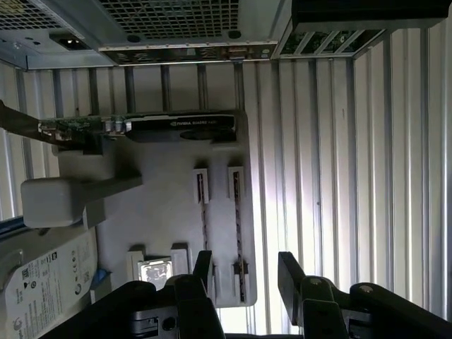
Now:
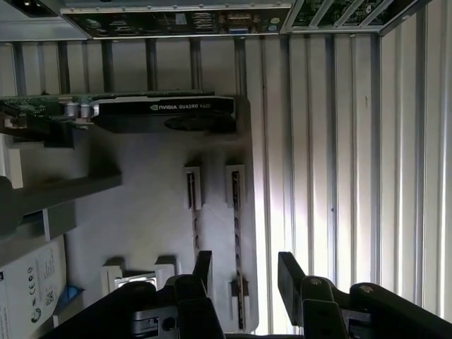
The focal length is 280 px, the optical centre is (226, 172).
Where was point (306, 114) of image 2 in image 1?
[293, 123]
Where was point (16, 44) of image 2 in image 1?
[55, 70]
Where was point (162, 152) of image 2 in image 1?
[175, 156]
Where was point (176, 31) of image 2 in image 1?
[187, 59]
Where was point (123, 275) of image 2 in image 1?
[144, 259]
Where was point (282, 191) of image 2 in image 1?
[275, 187]
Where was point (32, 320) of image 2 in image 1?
[76, 292]
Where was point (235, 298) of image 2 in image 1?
[237, 276]
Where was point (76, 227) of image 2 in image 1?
[105, 219]
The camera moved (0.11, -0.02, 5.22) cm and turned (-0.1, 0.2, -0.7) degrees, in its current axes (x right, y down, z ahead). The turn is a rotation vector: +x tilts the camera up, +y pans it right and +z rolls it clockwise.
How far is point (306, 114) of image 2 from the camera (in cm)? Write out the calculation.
Match in image 1: (293, 123)
Lens distortion: small
Without the rotation = (293, 123) rotated by (0.1, -0.2, 0.7) degrees = (293, 123)
Disparity in x = 293 - 306 = -13 px
Pixels from centre = 293 - 226 = 67 px
Depth = (focal length · move right - pixels from centre · move ahead) / disparity = (280 · 0.11 - 67 · 5.22) / (-13) = (30.8 - 349.74) / (-13) = -318.94 / (-13) = 24.5 cm
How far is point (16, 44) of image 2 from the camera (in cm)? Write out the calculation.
Match in image 1: (55, 70)
Lens distortion: small
Without the rotation = (55, 70) rotated by (0.1, -0.2, 0.7) degrees = (55, 67)
Disparity in x = 55 - 16 = 39 px
Pixels from centre = 55 - 226 = -171 px
Depth = (focal length · move right - pixels from centre · move ahead) / disparity = (280 · 0.11 - (-171) · 5.22) / 39 = (30.8 - (-892.62)) / 39 = 923.42 / 39 = 23.7 cm
